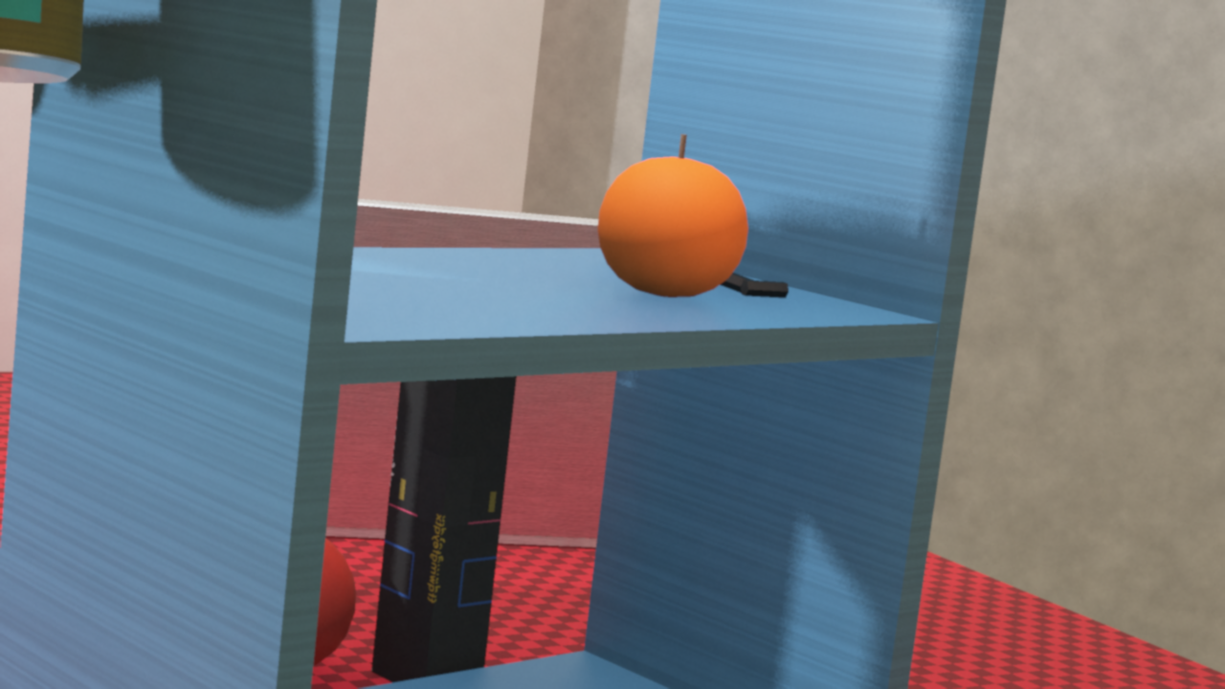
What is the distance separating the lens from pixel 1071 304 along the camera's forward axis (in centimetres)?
350.9

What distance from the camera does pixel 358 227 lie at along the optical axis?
1.229m

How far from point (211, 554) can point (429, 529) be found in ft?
0.957

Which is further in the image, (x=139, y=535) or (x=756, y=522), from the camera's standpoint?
(x=756, y=522)

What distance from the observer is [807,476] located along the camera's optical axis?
99.2cm

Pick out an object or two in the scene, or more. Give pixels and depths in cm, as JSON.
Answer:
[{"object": "hex key", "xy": [756, 287], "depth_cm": 94.7}]

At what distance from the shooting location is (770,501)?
1009 millimetres

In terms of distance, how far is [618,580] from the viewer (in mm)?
1086

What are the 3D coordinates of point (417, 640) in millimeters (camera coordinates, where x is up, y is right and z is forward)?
(-144, -95, 1049)

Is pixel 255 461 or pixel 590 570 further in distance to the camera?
pixel 590 570

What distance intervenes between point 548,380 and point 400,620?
0.276 metres

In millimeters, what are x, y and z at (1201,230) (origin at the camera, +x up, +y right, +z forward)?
(183, 944, 3461)

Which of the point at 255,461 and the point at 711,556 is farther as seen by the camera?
the point at 711,556

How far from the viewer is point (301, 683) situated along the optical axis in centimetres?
73.4

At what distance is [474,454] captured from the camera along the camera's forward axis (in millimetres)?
1038

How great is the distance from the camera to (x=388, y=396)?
1.282 m

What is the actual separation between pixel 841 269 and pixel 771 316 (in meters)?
0.089

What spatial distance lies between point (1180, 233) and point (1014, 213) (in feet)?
0.865
